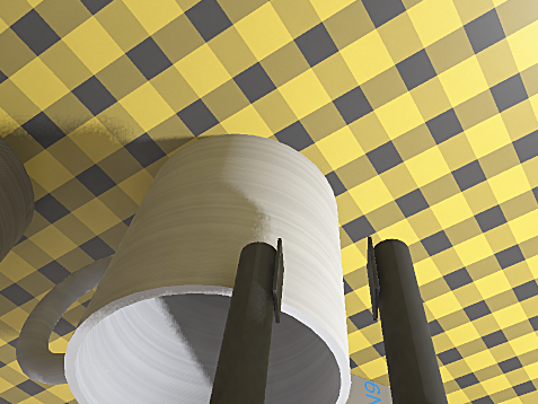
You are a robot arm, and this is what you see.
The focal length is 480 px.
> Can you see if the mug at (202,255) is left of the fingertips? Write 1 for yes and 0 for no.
1
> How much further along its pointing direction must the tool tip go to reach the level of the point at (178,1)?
About 7.9 centimetres
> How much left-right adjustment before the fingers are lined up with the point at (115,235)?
Left by 9.6 centimetres
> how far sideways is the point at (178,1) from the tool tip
Left by 4.9 centimetres
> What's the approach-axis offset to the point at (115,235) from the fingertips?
About 8.0 centimetres
